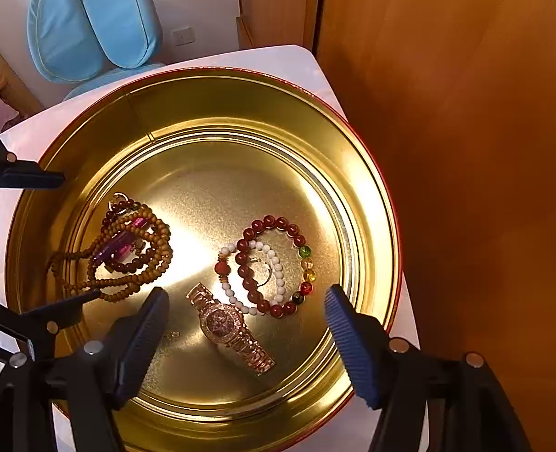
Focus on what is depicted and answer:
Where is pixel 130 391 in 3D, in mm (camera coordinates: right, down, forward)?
(-42, 49, 64)

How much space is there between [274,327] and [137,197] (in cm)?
16.5

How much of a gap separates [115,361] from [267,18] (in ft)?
2.513

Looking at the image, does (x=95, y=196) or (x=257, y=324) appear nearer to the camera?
(x=257, y=324)

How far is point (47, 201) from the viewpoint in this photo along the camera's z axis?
0.570 ft

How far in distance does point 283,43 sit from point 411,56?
398 millimetres

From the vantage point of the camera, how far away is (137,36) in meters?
0.602

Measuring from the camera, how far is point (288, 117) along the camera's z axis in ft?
0.718

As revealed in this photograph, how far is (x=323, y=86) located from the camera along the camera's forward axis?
29.8 cm

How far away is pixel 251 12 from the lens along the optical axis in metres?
0.733

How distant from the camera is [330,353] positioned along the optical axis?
19.7cm

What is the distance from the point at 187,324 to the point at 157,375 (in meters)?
0.051

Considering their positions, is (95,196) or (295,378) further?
(95,196)

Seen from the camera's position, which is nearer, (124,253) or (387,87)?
(124,253)

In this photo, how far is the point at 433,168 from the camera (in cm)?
24.5

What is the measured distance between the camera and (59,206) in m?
0.191

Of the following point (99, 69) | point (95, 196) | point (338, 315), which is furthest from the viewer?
point (99, 69)

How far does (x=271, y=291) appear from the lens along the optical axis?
21.2cm

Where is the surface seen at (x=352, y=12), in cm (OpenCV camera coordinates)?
(10.6, -27.4, 27.9)

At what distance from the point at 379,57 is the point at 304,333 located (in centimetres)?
30.0

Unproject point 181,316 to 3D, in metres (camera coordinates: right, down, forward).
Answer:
(-0.075, 0.072, 0.205)

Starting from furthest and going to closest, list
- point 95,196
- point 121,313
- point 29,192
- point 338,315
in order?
point 95,196, point 121,313, point 29,192, point 338,315

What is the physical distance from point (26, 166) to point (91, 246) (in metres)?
0.107
